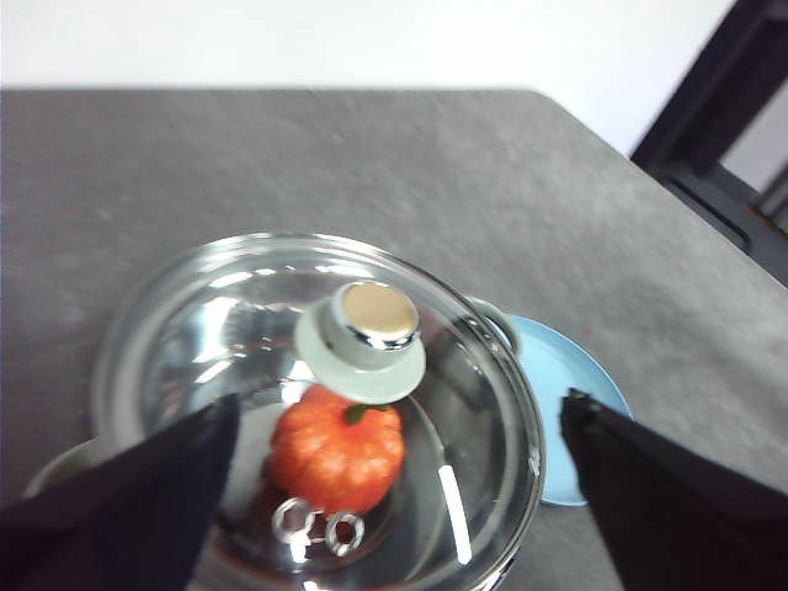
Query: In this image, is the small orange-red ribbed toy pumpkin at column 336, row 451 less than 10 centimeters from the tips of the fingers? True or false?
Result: False.
